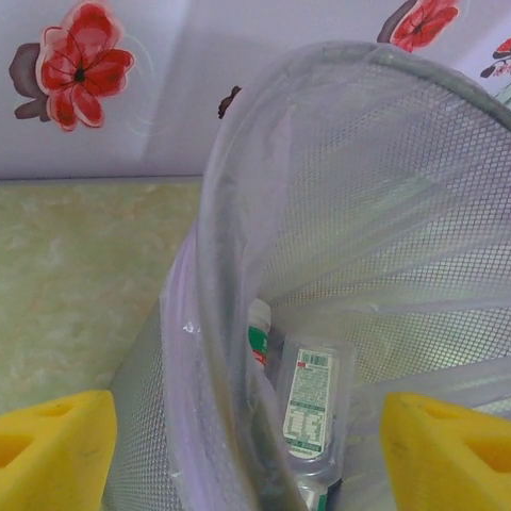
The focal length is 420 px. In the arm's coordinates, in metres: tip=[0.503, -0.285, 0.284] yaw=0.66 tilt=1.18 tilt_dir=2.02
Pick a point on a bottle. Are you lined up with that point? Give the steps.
Bottle: pixel (312, 409)
Going straight down, the gripper lands at: (77, 491)
Gap right in the image ≈ 0.145 m
Gap up in the image ≈ 0.057 m
Image right, in the arm's axes = (cos(yaw), sin(yaw)) = (cos(0.66), sin(0.66)) = (0.790, 0.613)
Image up, in the arm's axes = (-sin(yaw), cos(yaw)) = (-0.613, 0.790)
Move = gap right * image right + gap up * image up = 0.145 * (0.790, 0.613) + 0.057 * (-0.613, 0.790) = (0.080, 0.134) m
Target = tip + move = (0.503, -0.285) + (0.080, 0.134) = (0.583, -0.151) m
Length of the move = sqrt(0.080^2 + 0.134^2) = 0.156 m
Lined up (within 0.02 m)? 0.156 >= 0.02, so no
